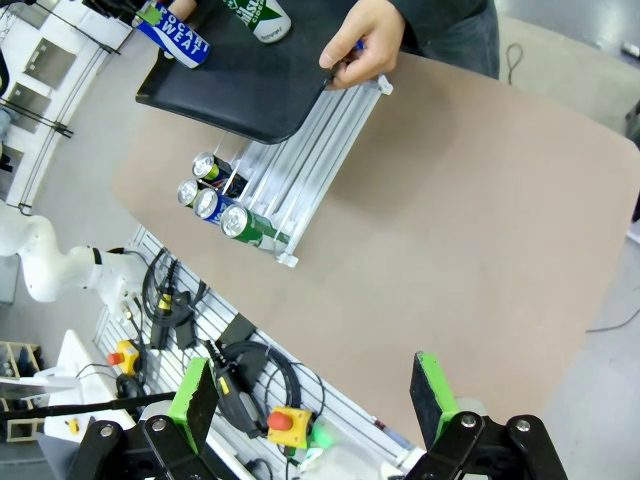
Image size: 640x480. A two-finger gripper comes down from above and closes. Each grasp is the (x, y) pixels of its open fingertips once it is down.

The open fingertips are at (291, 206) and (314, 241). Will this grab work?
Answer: No

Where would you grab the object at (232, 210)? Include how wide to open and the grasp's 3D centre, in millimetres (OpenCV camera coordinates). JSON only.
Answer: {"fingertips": [[231, 250], [265, 207]], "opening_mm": 87, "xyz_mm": [-111, -31, 551]}

